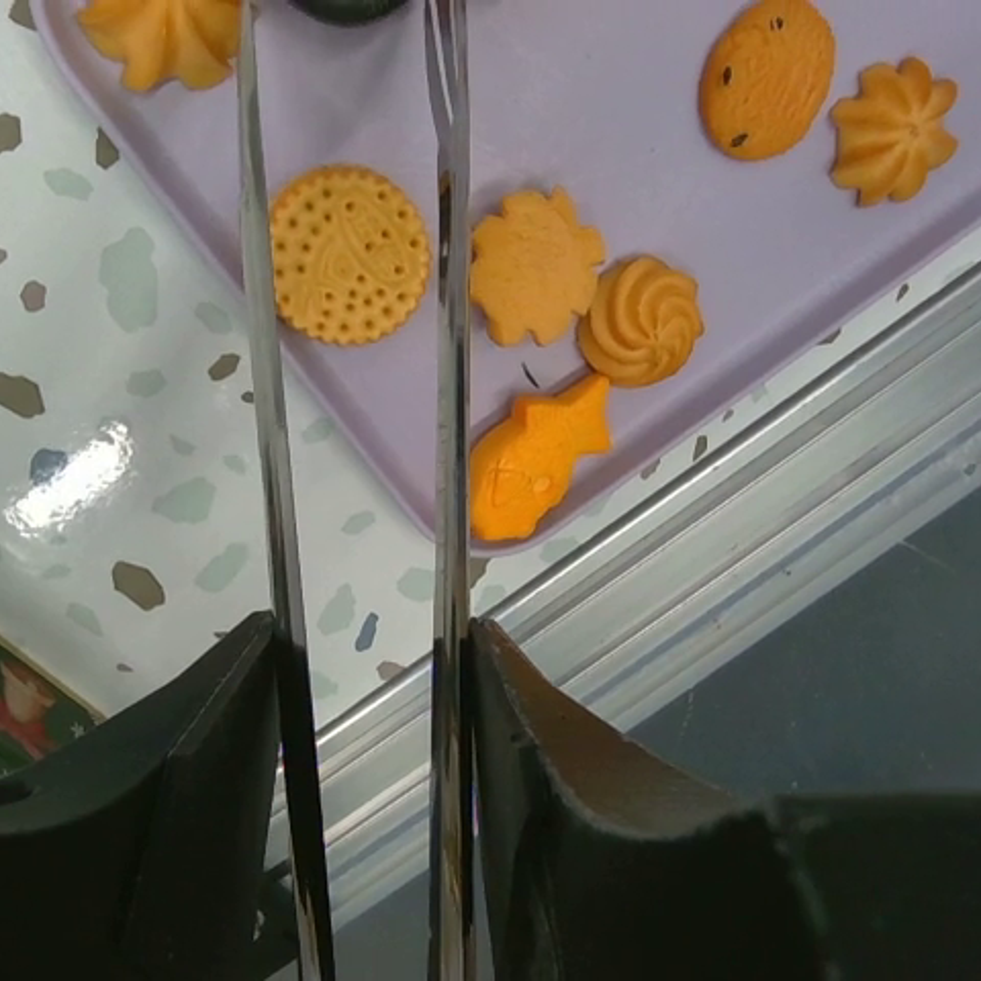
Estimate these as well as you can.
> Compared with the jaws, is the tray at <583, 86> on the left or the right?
right
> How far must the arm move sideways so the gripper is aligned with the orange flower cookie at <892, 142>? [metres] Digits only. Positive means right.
+0.156
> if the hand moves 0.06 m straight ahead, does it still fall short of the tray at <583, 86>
Yep
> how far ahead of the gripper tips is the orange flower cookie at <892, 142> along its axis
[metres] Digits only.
0.162
